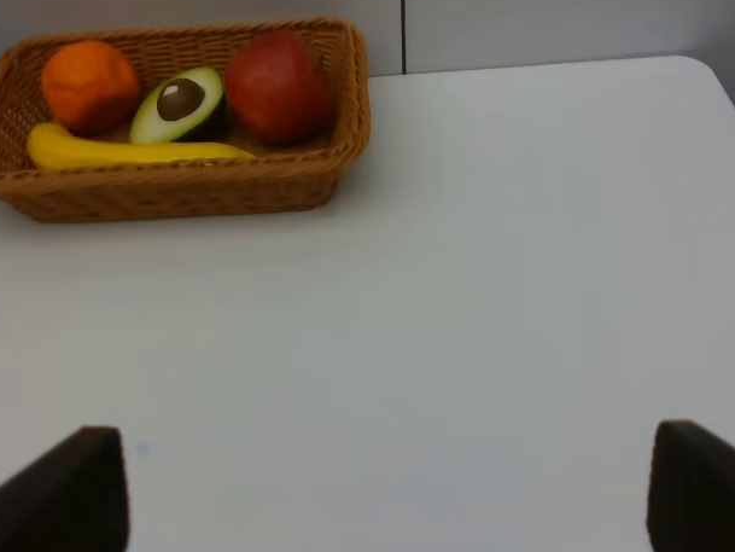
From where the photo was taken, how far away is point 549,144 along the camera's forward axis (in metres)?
0.586

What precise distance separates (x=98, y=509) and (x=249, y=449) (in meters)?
0.310

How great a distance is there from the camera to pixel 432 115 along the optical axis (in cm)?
62.1

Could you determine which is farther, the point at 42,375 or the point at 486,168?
the point at 486,168

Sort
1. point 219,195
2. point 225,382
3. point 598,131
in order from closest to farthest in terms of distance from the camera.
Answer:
point 225,382
point 219,195
point 598,131

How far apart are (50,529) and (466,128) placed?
1.806 ft

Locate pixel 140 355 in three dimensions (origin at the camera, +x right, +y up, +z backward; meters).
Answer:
(-0.143, -0.050, -0.459)

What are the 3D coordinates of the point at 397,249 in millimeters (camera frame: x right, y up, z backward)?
(21, 19, -513)

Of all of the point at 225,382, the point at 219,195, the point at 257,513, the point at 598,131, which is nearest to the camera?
the point at 257,513

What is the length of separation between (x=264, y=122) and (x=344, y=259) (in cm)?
12.5

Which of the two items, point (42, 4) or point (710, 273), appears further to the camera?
point (42, 4)

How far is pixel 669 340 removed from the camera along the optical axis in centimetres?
44.7

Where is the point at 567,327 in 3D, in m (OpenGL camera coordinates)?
(0.126, -0.033, -0.457)

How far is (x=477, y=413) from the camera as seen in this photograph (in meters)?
0.418

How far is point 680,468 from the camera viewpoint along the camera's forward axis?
10.9cm

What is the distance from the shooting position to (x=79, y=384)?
446 mm

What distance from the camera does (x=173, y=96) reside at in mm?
562

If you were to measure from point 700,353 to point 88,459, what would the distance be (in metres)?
0.413

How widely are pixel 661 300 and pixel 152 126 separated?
384 mm

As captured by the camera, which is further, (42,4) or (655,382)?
(42,4)

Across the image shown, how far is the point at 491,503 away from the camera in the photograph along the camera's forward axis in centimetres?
38.1

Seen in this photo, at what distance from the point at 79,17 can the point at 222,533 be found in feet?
1.483

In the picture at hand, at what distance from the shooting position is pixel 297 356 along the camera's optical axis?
0.452 meters
